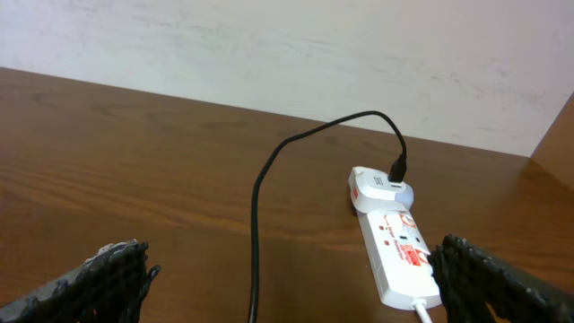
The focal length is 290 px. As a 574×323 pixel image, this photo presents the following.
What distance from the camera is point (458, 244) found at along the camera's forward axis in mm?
86

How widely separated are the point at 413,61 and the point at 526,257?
0.374 meters

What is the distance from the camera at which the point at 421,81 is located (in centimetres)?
57.7

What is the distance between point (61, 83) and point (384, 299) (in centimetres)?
69.6

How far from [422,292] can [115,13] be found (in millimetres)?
648

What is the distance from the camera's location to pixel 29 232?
27.8cm

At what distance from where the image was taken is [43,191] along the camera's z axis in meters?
0.328

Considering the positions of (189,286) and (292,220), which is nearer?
(189,286)

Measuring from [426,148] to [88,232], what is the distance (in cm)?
59.5

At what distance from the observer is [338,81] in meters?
0.583

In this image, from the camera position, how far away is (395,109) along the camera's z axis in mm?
610

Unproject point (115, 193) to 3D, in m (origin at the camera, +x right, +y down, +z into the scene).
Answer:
(-0.199, 0.039, 0.340)

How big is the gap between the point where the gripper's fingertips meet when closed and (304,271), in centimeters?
20.8

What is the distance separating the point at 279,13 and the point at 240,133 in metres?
0.228

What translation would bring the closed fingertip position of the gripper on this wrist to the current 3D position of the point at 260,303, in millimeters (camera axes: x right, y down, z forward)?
(-20, 90, 156)

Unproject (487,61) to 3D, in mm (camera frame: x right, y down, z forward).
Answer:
(391, -189, 553)

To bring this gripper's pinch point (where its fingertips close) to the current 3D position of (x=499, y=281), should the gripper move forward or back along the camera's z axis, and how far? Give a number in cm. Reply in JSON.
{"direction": "back", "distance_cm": 2.5}

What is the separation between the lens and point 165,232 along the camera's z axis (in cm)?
30.0

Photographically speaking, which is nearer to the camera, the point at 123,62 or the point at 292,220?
the point at 292,220

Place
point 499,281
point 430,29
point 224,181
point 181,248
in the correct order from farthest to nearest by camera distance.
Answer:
point 430,29
point 224,181
point 181,248
point 499,281

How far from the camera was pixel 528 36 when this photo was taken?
1.735ft

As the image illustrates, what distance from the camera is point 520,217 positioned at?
1.451ft

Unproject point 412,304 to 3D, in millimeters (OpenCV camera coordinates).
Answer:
(118, 133, 266)

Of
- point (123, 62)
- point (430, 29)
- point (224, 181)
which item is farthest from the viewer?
point (123, 62)

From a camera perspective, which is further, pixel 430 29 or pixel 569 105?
pixel 569 105

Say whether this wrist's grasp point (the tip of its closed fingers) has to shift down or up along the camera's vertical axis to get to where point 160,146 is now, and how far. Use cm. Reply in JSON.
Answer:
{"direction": "up", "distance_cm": 5.5}

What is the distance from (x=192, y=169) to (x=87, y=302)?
34.6 cm
